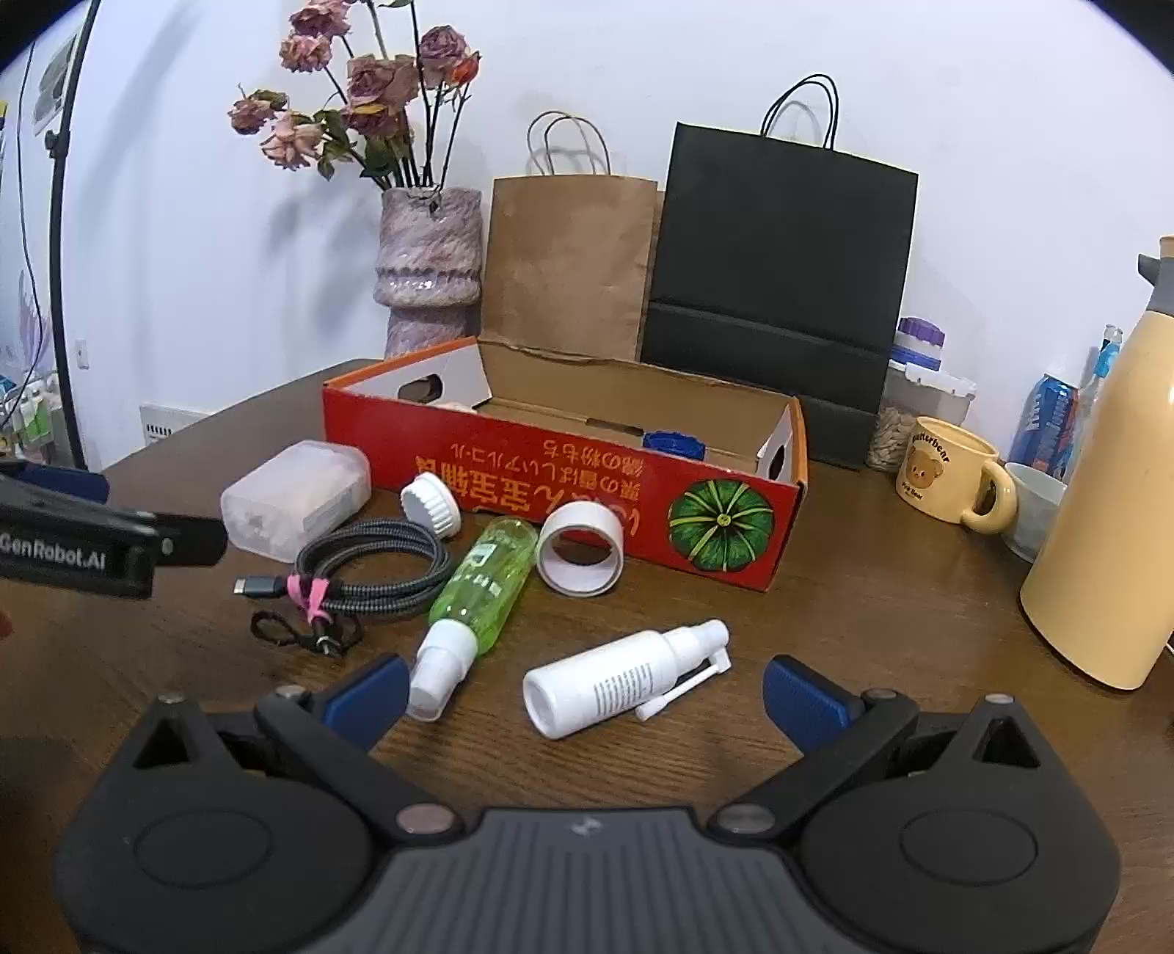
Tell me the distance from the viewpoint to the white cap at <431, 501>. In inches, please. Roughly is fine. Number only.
12
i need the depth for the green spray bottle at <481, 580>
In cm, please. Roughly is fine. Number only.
24
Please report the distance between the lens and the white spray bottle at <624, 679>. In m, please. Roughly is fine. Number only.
0.20
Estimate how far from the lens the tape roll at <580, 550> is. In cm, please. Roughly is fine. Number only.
32
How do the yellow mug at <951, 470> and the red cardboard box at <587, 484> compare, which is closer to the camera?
red cardboard box
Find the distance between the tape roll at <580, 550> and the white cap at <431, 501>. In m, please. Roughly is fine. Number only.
0.09
